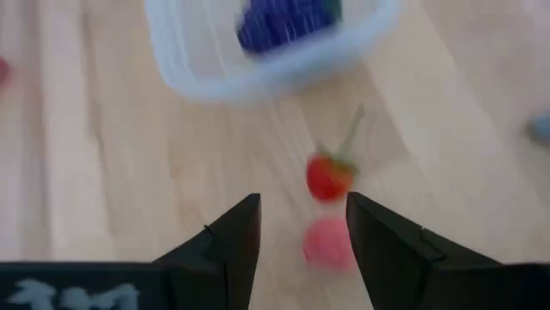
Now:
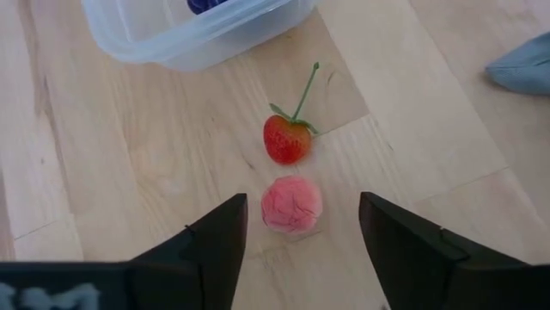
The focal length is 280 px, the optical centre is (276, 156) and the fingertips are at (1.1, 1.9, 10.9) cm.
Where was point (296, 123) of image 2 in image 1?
[339, 164]
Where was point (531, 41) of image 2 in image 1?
out of view
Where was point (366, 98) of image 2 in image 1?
[408, 145]
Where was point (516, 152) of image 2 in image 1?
out of view
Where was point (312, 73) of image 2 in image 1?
[356, 115]
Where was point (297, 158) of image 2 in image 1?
[338, 197]
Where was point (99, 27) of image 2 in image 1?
[167, 67]
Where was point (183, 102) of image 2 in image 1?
[228, 136]
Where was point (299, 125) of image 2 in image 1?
[342, 166]
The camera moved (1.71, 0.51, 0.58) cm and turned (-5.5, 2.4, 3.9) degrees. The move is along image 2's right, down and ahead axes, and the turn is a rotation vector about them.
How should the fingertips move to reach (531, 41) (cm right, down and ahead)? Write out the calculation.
Match in image 1: out of view, so can't triangulate
Estimated depth ≈ 12.7 cm
Right of the camera = (x - centre x) · depth / focal length = (531 - 276) · 12.7 / 280 = 11.6 cm
Down from the camera = (y - centre y) · depth / focal length = (41 - 156) · 12.7 / 280 = -5.2 cm
Offset = (right, down, depth) - fingertips = (11.6, -5.2, 12.7) - (1.1, 1.9, 10.9) = (10.5, -7.1, 1.8) cm
Between the fingers? no
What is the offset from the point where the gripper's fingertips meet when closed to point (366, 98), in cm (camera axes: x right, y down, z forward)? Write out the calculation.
Match in image 1: (408, 145)
Lens distortion: small
Without the rotation = (408, 145) rotated by (5.5, -2.4, -3.9) degrees = (393, 110)
Shift in x = 393 - 366 = 27 px
Pixels from centre = 393 - 276 = 117 px
Depth = (focal length · move right - pixels from centre · move ahead) / shift = (280 · 1.71 - 117 · 0.58) / 27 = (478.8 - 67.86) / 27 = 410.94 / 27 = 15.2 cm
Right of the camera = (x - centre x) · depth / focal length = (366 - 276) · 15.2 / 280 = 4.9 cm
Down from the camera = (y - centre y) · depth / focal length = (98 - 156) · 15.2 / 280 = -3.1 cm
Offset = (right, down, depth) - fingertips = (4.9, -3.1, 15.2) - (1.1, 1.9, 10.9) = (3.8, -5.0, 4.3) cm
Between the fingers? no
